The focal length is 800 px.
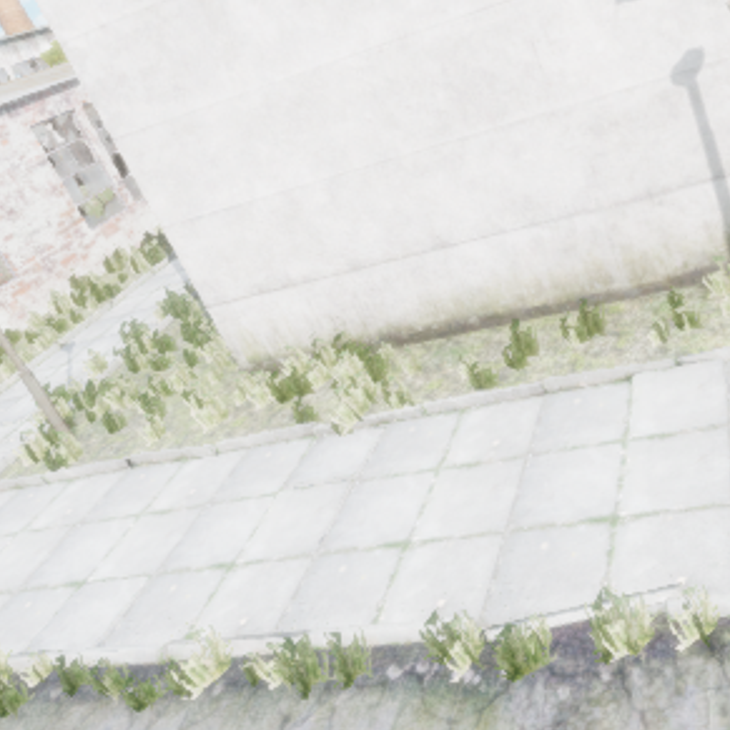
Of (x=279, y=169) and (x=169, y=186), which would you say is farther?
(x=169, y=186)

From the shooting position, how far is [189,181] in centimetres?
1119

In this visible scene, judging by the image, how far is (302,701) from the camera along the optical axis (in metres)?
6.90

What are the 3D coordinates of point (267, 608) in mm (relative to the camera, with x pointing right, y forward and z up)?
(-789, 8053, -2116)

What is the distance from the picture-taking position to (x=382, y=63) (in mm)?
9197

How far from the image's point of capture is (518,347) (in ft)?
31.2

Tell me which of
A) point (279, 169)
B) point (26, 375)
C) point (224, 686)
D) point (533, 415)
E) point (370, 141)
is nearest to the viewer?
point (224, 686)

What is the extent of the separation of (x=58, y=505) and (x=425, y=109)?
711 centimetres

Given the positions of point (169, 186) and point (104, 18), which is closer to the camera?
point (104, 18)

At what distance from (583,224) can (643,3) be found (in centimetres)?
274

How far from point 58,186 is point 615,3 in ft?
60.7

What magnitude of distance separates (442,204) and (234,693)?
222 inches

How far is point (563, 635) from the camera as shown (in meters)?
6.12

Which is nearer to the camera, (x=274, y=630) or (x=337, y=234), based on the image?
(x=274, y=630)

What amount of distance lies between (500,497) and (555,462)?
24.5 inches

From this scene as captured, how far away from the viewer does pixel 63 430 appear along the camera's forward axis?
1358 cm

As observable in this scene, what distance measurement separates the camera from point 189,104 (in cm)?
1050

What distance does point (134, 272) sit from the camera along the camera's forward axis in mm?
22182

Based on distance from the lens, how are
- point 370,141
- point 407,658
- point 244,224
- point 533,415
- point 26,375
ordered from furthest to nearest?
point 26,375 → point 244,224 → point 370,141 → point 533,415 → point 407,658

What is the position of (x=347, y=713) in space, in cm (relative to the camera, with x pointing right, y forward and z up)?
(-5, 657, -249)

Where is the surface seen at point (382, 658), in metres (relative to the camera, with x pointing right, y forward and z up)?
(0.21, 6.84, -2.22)

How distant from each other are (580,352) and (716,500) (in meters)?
3.09

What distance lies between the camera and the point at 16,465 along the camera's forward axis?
1388 centimetres
